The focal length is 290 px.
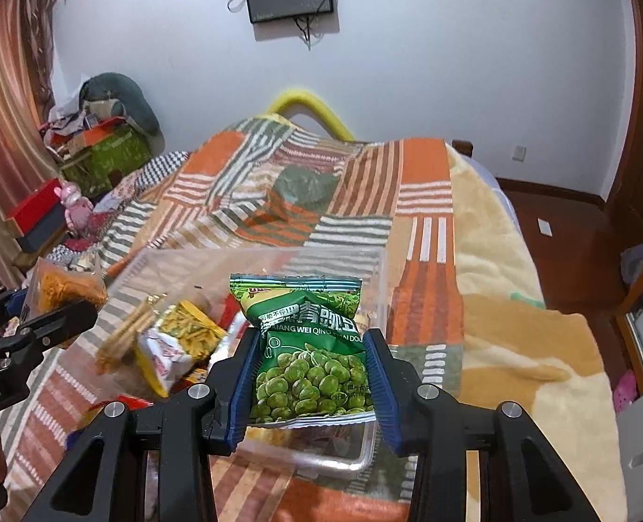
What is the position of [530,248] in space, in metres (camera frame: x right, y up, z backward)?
(0.996, 0.065, -1.113)

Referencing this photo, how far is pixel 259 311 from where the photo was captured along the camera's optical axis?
111 mm

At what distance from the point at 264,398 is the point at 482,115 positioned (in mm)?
1671

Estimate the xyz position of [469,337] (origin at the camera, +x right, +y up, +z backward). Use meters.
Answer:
(0.121, -0.062, -0.210)

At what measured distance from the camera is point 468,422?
0.215 feet

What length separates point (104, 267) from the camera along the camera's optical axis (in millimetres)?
479

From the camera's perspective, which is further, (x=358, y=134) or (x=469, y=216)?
(x=358, y=134)

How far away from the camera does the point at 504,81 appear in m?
1.067

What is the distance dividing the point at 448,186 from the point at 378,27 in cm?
110.9

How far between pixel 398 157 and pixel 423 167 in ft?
0.230

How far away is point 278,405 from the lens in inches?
3.63

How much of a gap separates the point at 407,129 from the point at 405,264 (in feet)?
4.185

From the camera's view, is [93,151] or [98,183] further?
[98,183]

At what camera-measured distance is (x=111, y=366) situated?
185 millimetres

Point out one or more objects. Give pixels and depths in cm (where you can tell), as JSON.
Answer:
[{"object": "clear bin", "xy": [365, 279]}, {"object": "bed", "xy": [506, 331], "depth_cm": 21.1}, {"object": "green pea packet", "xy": [310, 355], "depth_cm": 10.4}]

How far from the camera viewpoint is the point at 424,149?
572mm

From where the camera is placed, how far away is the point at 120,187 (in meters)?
0.988

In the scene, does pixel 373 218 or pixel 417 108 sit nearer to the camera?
pixel 373 218
